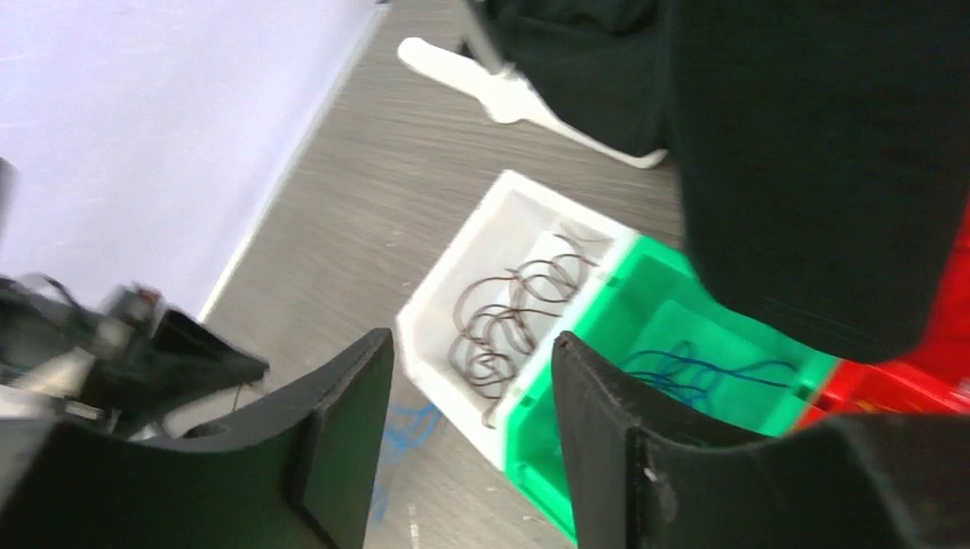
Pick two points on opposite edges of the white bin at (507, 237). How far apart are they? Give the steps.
Actual size ≈ 18.1 cm
Opposite edges: (441, 409), (562, 197)
Size in pixels = sqrt((562 - 441)^2 + (409 - 197)^2) = 244 px
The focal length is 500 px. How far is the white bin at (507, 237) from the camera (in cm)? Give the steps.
Depth = focal length * actual size / size in pixels = 500 * 18.1 / 244 = 37.1 cm
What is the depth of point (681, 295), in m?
0.328
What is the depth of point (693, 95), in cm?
13.0
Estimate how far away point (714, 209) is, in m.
0.157
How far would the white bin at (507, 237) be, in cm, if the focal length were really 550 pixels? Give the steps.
Depth = focal length * actual size / size in pixels = 550 * 18.1 / 244 = 40.8 cm
